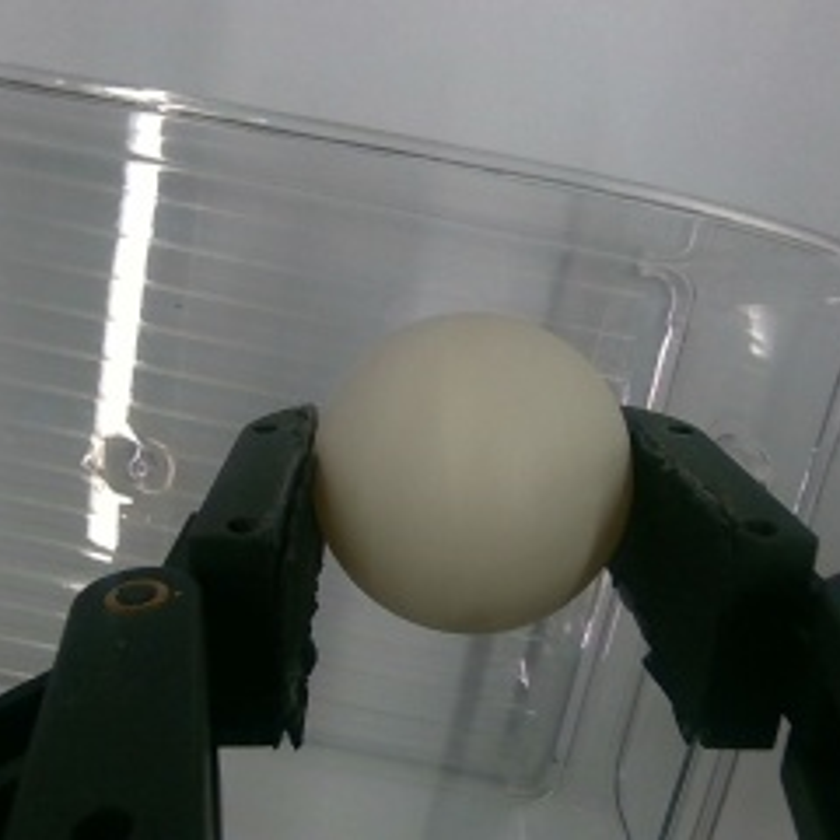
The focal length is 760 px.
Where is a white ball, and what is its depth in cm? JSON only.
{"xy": [474, 446], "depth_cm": 7.7}
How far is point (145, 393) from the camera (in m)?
0.198
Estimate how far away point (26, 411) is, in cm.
20.1
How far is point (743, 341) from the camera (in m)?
0.193
